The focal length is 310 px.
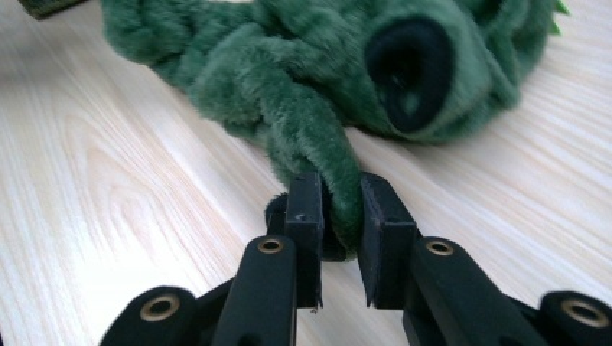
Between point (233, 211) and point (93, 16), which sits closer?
point (233, 211)

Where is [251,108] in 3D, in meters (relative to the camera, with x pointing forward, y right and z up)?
(0.137, -0.023, 0.028)

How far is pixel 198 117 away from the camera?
0.205 m

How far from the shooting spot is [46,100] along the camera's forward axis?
0.229 metres

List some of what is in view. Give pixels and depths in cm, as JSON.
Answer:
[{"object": "garment", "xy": [302, 94], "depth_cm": 12.6}]

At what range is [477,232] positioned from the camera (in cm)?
14.8

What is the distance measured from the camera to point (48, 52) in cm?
26.3

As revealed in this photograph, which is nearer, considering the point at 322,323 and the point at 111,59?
the point at 322,323

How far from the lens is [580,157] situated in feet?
0.533

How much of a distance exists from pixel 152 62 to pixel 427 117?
154mm

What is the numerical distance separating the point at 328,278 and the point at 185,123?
134 mm

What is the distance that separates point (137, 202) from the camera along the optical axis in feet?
0.572

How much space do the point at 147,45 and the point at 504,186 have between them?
8.00 inches

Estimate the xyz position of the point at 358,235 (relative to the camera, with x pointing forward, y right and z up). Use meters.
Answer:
(0.096, 0.016, -0.019)

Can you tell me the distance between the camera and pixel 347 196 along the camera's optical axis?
0.096 meters

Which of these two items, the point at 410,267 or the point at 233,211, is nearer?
the point at 410,267

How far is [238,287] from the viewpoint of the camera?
0.192 ft

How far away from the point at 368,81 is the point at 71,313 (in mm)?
178
